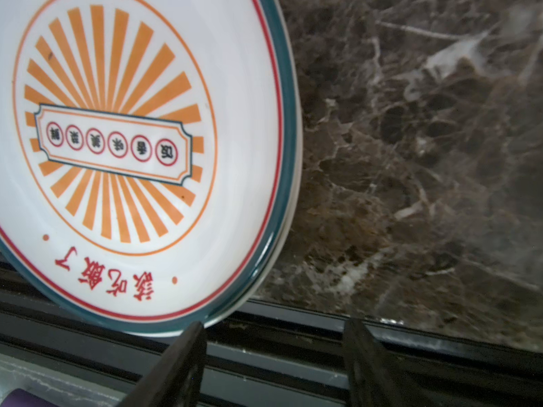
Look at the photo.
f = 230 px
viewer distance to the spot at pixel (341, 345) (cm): 11.9
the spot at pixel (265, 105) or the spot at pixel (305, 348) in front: spot at pixel (265, 105)
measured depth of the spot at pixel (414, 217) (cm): 9.6
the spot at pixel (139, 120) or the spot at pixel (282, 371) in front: spot at pixel (139, 120)
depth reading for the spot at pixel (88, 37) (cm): 10.0
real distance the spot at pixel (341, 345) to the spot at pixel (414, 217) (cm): 7.2
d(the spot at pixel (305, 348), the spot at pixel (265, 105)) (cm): 11.6
